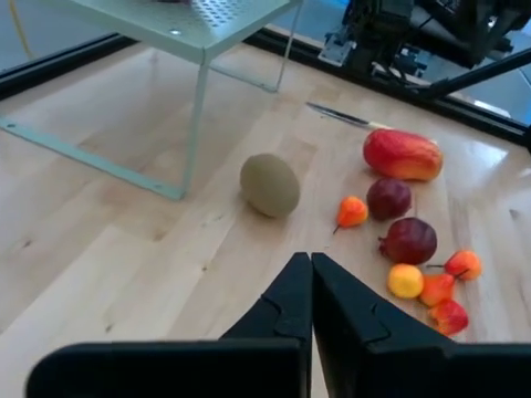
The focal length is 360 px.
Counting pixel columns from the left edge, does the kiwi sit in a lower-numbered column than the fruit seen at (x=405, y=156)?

Yes

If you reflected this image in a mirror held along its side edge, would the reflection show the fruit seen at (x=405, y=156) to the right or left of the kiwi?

Left

